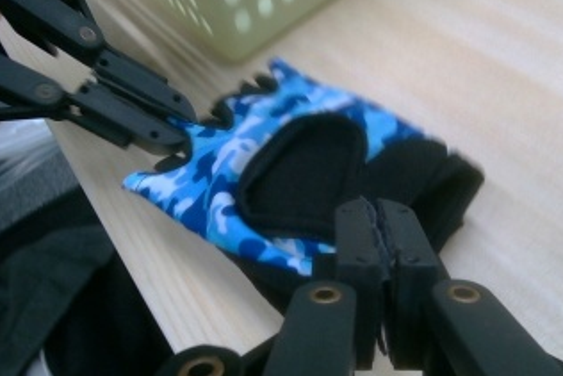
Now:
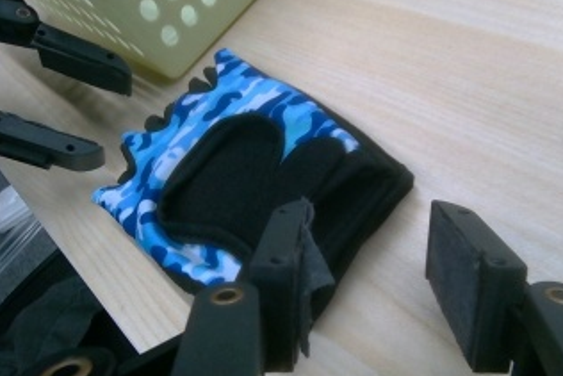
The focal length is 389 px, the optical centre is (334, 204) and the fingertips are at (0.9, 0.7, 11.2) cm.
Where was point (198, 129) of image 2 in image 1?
[268, 124]
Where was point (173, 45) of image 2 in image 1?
[244, 32]
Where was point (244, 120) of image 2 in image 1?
[320, 118]
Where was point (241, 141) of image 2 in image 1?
[315, 139]
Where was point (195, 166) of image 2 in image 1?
[269, 160]
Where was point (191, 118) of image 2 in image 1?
[254, 109]
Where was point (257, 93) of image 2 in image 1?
[325, 96]
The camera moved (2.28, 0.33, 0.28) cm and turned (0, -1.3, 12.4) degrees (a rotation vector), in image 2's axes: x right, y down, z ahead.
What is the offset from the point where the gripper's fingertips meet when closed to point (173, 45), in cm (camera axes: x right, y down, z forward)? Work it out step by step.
In image 1: (244, 32)
Lens distortion: small
Without the rotation = (244, 32) rotated by (0, 1.3, -12.4) degrees = (219, 55)
Shift in x = 219 - 173 = 46 px
Pixels from centre = 219 - 334 = -115 px
Depth = (focal length * move right - pixels from centre * move ahead) / shift = (389 * 2.28 - (-115) * 0.28) / 46 = (886.92 - (-32.2)) / 46 = 919.12 / 46 = 20.0 cm
Right of the camera = (x - centre x) * depth / focal length = (173 - 334) * 20.0 / 389 = -8.3 cm
Down from the camera = (y - centre y) * depth / focal length = (45 - 204) * 20.0 / 389 = -8.2 cm
From the fingertips = (right, down, depth) - fingertips = (-8.3, -8.2, 20.0) - (0.9, 0.7, 11.2) = (-9.2, -8.9, 8.8) cm
Between the fingers? no
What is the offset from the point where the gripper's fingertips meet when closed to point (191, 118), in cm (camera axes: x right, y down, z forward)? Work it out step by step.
In image 1: (254, 109)
Lens distortion: small
Without the rotation = (254, 109) rotated by (0, 1.3, -12.4) degrees = (245, 128)
Shift in x = 245 - 191 = 54 px
Pixels from centre = 245 - 334 = -89 px
Depth = (focal length * move right - pixels from centre * move ahead) / shift = (389 * 2.28 - (-89) * 0.28) / 54 = (886.92 - (-24.92)) / 54 = 911.84 / 54 = 16.9 cm
Right of the camera = (x - centre x) * depth / focal length = (191 - 334) * 16.9 / 389 = -6.2 cm
Down from the camera = (y - centre y) * depth / focal length = (118 - 204) * 16.9 / 389 = -3.7 cm
From the fingertips = (right, down, depth) - fingertips = (-6.2, -3.7, 16.9) - (0.9, 0.7, 11.2) = (-7.1, -4.4, 5.7) cm
Between the fingers? no
